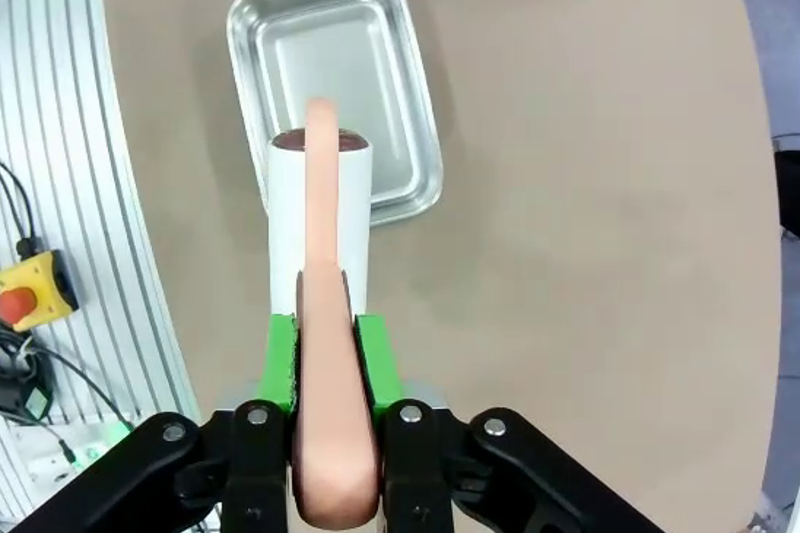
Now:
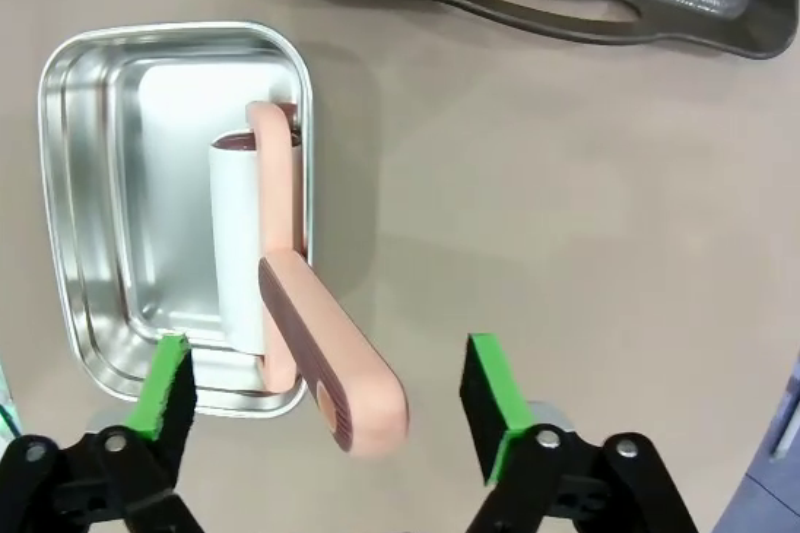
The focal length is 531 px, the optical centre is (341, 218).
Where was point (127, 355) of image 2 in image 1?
hidden
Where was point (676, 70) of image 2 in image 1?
out of view
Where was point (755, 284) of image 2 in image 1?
[706, 78]
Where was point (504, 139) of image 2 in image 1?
[509, 19]
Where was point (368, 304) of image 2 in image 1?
[460, 145]
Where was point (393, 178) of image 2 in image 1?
[452, 57]
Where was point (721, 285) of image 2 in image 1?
[683, 83]
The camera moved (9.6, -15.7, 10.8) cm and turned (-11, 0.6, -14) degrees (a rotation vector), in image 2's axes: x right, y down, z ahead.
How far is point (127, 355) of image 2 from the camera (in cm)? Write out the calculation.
Match in image 1: hidden, so can't triangulate
Depth by eye: about 27.4 cm
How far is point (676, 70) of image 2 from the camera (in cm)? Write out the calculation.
Match in image 1: out of view, so can't triangulate
Depth by eye: about 23.5 cm
